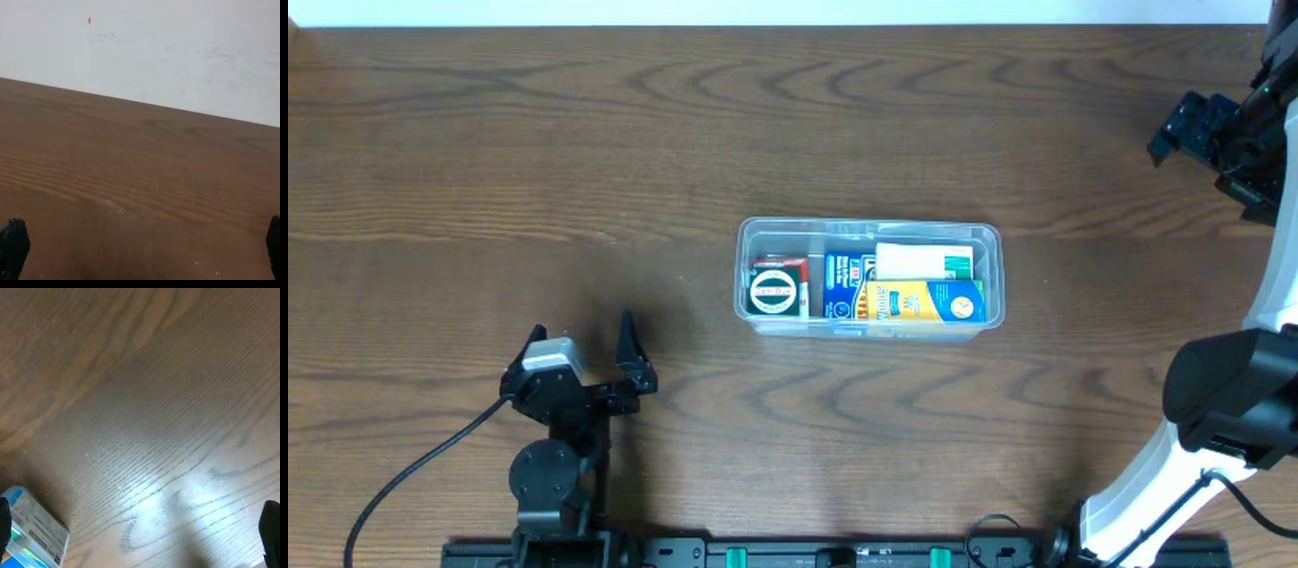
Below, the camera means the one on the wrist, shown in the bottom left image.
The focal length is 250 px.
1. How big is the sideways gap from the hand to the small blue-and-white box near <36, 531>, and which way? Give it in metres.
0.122 m left.
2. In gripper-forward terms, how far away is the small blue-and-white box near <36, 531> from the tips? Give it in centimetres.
15.7 cm.
